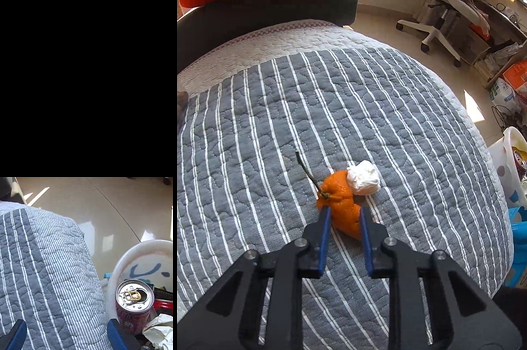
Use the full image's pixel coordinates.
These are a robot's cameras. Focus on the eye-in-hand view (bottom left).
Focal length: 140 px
nearer of the red drink can at [135, 304] and the surface at [121, 329] - the surface at [121, 329]
nearer of the surface at [34, 221] and the surface at [25, 310] - the surface at [25, 310]
nearer of the surface at [150, 301] and the surface at [37, 230] - the surface at [150, 301]
nearer of the surface at [149, 319] and the surface at [96, 188] - the surface at [149, 319]
dist the surface at [121, 329] to the red drink can at [135, 304] - 6.7cm
est. distance the surface at [25, 310] to the surface at [37, 230] - 15.6cm
